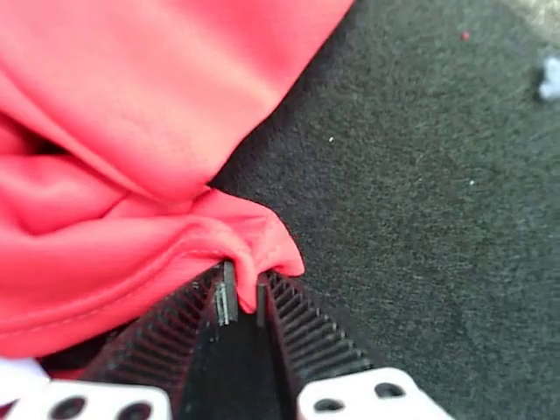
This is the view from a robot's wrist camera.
[INFO] pixel (434, 209) z distance from camera: 5 inches
[INFO] depth to pixel (66, 398): 3 inches
[INFO] pixel (433, 227) z distance from camera: 5 inches
[INFO] nearer the camera, pixel (122, 227) or pixel (237, 389): pixel (122, 227)
[INFO] more distant: pixel (283, 159) or pixel (171, 347): pixel (283, 159)
[INFO] range pixel (434, 209) to pixel (66, 398): 4 inches
